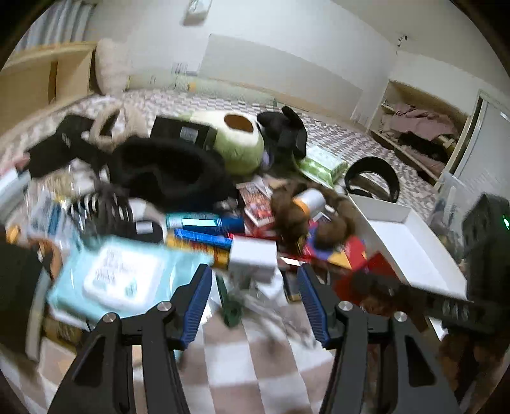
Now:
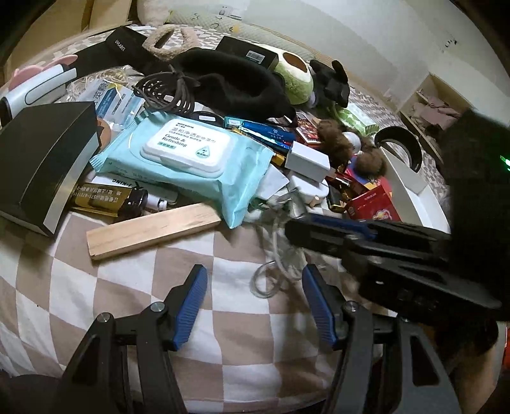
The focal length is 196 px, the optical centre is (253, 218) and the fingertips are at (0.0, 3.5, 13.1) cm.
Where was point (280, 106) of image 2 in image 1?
[221, 189]
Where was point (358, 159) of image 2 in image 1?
[317, 230]
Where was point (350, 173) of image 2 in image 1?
[310, 251]
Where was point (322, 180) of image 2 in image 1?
[273, 273]
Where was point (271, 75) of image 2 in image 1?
[207, 155]
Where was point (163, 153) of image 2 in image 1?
[97, 294]
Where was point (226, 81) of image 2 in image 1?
[162, 172]
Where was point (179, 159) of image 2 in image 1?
[111, 300]
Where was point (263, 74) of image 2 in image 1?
[198, 156]
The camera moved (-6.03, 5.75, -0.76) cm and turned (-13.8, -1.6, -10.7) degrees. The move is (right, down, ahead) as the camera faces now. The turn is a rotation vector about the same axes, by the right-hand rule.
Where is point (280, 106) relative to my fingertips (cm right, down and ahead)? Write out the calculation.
Match in image 1: (221, 189)
Lens distortion: too large to triangulate
Depth by eye: about 24.8 cm
Right of the camera: about 4.0 cm
Down from the camera: about -16.1 cm
Offset = (right, down, depth) - fingertips = (4.0, -16.1, 24.8) - (0.0, 3.5, 13.1) = (4.0, -19.6, 11.7) cm
Between the fingers? no
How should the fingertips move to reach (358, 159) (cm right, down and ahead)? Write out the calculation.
Match in image 1: (317, 230)
Lens distortion: too large to triangulate
Depth by eye: about 23.0 cm
Right of the camera: about 14.3 cm
Down from the camera: about -8.1 cm
Offset = (right, down, depth) - fingertips = (14.3, -8.1, 23.0) - (0.0, 3.5, 13.1) = (14.3, -11.6, 9.9) cm
Between the fingers? no
